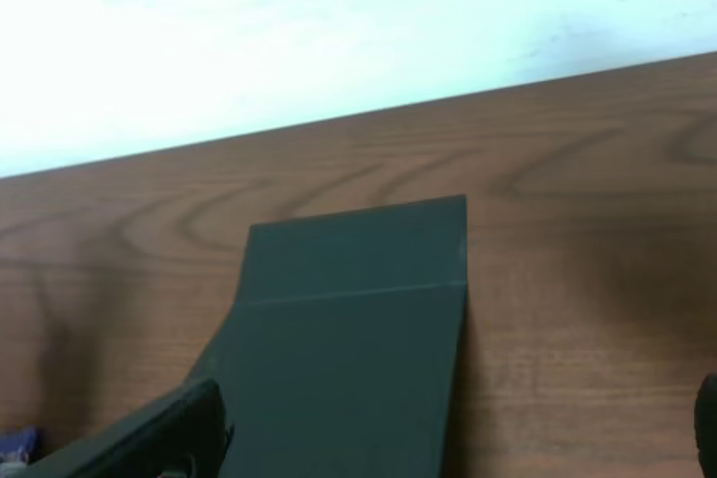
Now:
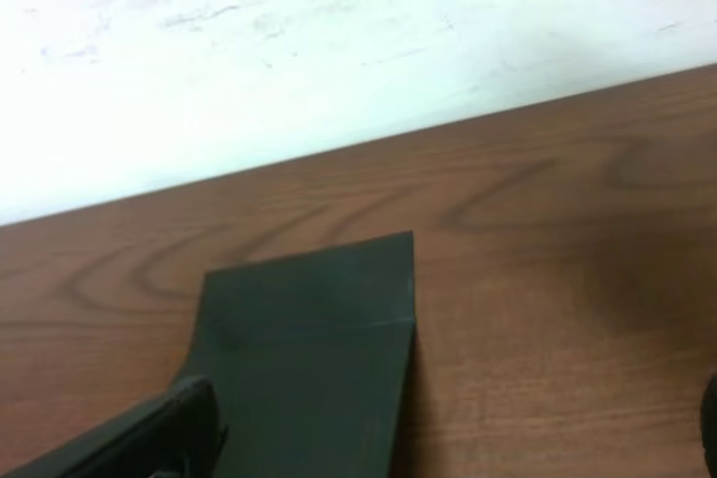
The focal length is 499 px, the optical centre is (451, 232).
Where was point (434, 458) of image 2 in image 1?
[484, 422]
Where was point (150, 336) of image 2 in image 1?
[196, 285]
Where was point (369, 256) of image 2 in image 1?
[420, 218]
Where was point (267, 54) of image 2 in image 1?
[325, 5]
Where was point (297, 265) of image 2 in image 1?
[346, 224]
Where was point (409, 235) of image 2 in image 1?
[462, 199]
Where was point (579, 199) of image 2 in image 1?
[641, 172]
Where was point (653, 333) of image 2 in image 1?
[716, 311]
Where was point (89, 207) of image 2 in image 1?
[133, 156]
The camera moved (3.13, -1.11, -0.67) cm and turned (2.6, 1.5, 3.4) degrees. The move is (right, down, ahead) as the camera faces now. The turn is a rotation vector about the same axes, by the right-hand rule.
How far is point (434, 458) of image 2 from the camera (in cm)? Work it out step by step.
Same point in image 1: (484, 422)
Lens distortion: small
Without the rotation = (484, 422) rotated by (-2.6, -1.5, -3.4) degrees = (483, 446)
Disparity in x = 483 − 434 = 49 px
Pixels from centre = 483 − 451 = 32 px
Depth = (focal length × move right − pixels from centre × move ahead) / disparity = (499 × 3.13 − 32 × (-0.67)) / 49 = (1561.87 − (-21.44)) / 49 = 1583.31 / 49 = 32.3 cm
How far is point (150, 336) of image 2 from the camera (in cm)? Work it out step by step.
Same point in image 1: (196, 285)
Lens distortion: small
Without the rotation = (196, 285) rotated by (-2.6, -1.5, -3.4) degrees = (182, 325)
Disparity in x = 182 − 150 = 32 px
Pixels from centre = 182 − 451 = -269 px
Depth = (focal length × move right − pixels from centre × move ahead) / disparity = (499 × 3.13 − (-269) × (-0.67)) / 32 = (1561.87 − 180.23) / 32 = 1381.64 / 32 = 43.2 cm
